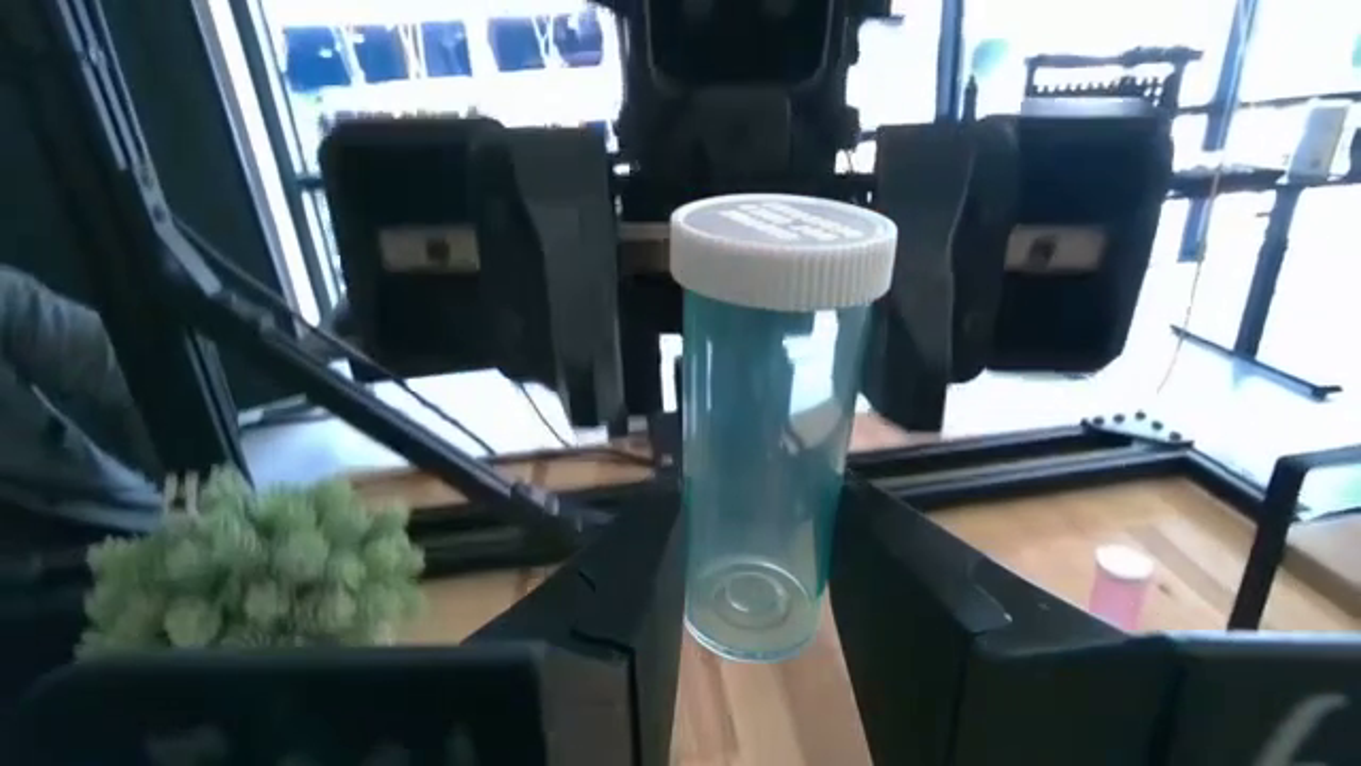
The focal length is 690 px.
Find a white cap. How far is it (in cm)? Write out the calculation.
Pixel: (773, 252)
Opposite edges: (670, 252), (894, 252)
Size in the image = 894 - 670 = 224 px
Physical size ≈ 2.6 cm
Distance = focal length × physical size / size in the image = 690 × 2.6 / 224 = 8.0 cm
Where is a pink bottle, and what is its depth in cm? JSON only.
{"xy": [1121, 562], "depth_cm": 37.6}
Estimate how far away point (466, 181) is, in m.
0.148
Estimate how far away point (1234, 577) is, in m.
0.446
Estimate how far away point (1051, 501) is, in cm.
53.8
